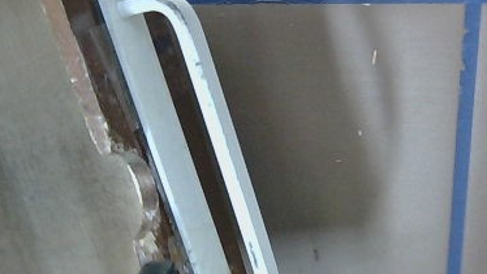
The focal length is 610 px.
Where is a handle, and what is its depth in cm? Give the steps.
Pixel: (123, 8)
Edge pixels: (154, 159), (235, 131)
Apparent size = √((235 - 154)² + (159 - 131)²) = 86 px
Actual size ≈ 3.9 cm
Distance from the camera = focal length × actual size / apparent size = 610 × 3.9 / 86 = 27.7 cm
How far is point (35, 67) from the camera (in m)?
0.334
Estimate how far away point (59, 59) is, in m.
0.328
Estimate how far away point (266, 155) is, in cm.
44.5
